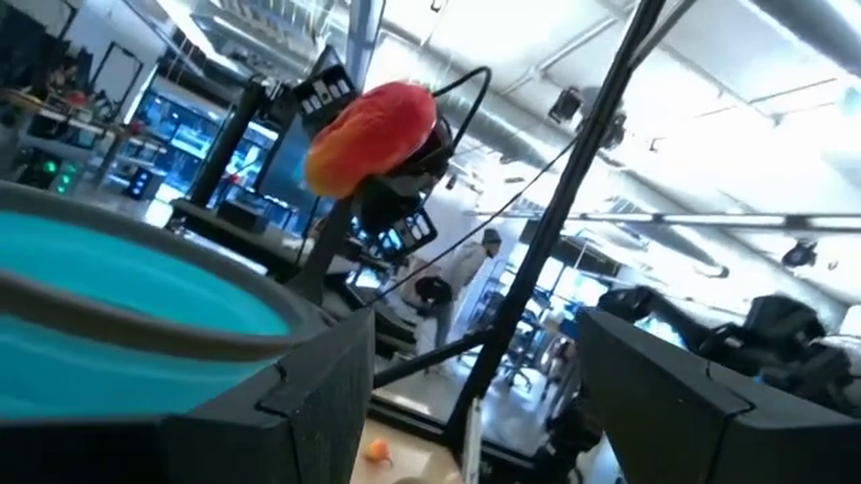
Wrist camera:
Question: If the image were mistakenly rotated a full 360 degrees, which side of centre would the blue bowl near [144, 323] land on, right or left? Format: JSON
Answer: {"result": "left"}

Question: If the red fruit near [381, 128] slid straight toward the gripper, which way would it move across this image, left or right? Format: JSON
Answer: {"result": "right"}

